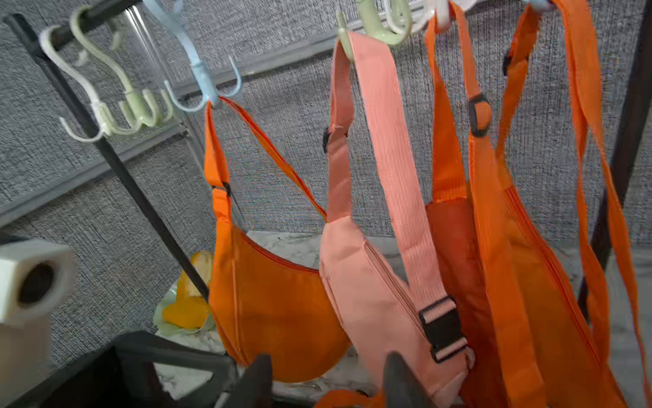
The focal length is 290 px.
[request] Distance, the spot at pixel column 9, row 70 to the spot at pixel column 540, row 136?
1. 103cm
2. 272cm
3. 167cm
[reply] 1. 103cm
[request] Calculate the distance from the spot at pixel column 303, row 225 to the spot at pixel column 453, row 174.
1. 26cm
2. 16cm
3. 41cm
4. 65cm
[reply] 4. 65cm
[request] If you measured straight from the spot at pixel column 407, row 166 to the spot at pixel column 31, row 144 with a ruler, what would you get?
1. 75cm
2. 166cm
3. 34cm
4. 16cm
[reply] 1. 75cm
